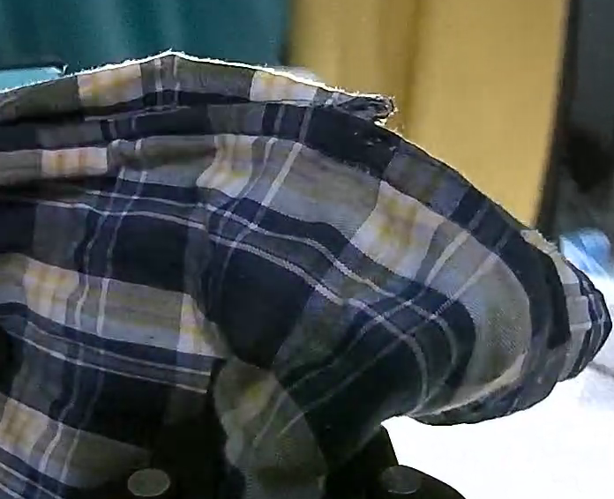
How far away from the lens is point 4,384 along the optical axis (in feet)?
0.432

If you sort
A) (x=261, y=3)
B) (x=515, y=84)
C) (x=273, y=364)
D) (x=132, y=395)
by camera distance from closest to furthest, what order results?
(x=273, y=364) → (x=132, y=395) → (x=261, y=3) → (x=515, y=84)

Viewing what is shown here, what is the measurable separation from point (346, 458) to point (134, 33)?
51.3 cm

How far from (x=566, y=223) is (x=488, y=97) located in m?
0.149

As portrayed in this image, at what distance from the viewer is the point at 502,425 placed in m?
0.469

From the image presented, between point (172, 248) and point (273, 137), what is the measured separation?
0.033 meters

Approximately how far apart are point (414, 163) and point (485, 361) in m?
0.043

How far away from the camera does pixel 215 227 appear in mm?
112

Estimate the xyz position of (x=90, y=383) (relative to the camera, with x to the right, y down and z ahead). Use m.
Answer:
(-0.054, 0.034, 0.126)

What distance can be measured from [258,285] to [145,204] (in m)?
0.040

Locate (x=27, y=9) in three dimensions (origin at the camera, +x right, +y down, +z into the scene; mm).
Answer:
(-325, -284, 534)

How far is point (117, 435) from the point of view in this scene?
0.118m

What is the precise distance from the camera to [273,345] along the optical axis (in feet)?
0.319

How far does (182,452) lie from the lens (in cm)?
8.8

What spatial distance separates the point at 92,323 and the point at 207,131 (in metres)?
0.055

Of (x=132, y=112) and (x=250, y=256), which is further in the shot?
(x=132, y=112)

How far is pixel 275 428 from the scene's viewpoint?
0.085 meters

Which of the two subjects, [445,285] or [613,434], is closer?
[445,285]

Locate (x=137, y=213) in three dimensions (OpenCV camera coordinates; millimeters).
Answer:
(-40, -8, 123)

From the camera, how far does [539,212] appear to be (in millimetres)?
517

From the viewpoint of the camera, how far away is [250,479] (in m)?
0.081

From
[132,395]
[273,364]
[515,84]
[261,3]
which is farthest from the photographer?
[515,84]

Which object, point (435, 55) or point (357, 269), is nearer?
point (357, 269)
